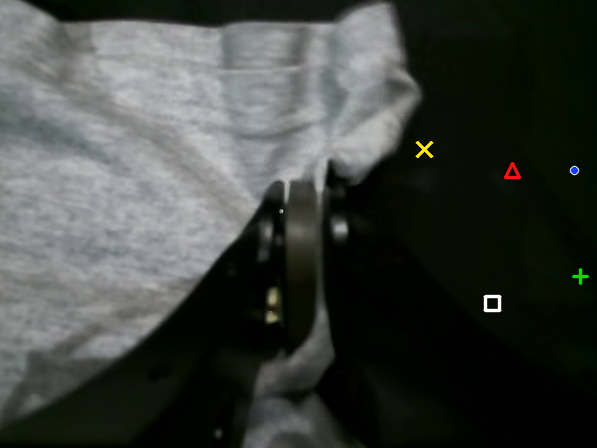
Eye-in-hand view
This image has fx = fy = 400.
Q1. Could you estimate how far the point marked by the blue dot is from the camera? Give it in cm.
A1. 12.9

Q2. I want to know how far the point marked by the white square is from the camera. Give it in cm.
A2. 13.2

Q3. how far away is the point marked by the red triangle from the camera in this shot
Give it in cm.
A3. 13.1

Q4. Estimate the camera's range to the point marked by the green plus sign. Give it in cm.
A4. 13.0

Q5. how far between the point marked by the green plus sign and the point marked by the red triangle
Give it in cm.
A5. 4.2

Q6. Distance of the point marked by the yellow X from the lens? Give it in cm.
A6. 13.3

